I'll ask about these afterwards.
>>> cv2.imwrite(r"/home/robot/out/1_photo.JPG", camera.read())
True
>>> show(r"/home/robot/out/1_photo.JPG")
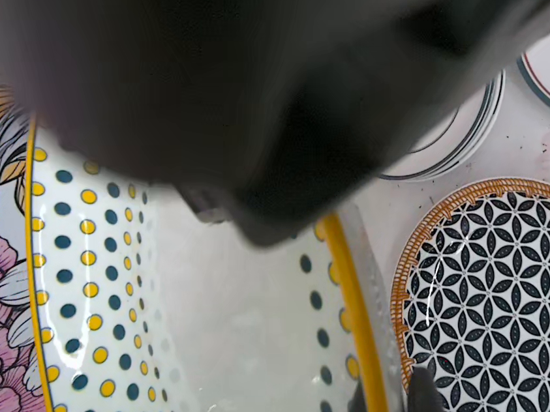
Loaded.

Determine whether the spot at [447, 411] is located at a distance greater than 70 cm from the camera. No.
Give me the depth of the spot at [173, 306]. 19.6 cm.
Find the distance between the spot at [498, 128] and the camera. 37.5 cm.
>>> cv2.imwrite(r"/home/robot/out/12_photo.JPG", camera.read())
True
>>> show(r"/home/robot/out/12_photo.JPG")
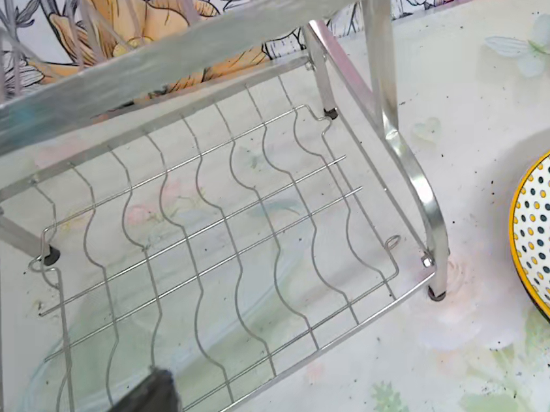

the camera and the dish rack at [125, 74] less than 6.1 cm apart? No.
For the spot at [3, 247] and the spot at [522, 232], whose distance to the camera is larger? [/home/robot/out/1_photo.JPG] The spot at [3, 247].
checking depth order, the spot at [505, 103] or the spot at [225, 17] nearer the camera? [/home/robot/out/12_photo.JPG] The spot at [225, 17].
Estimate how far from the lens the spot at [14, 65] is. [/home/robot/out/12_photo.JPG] 55.7 cm.
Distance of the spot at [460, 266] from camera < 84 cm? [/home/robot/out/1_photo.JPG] Yes.
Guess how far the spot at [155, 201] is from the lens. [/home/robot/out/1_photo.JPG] 19.6 cm.
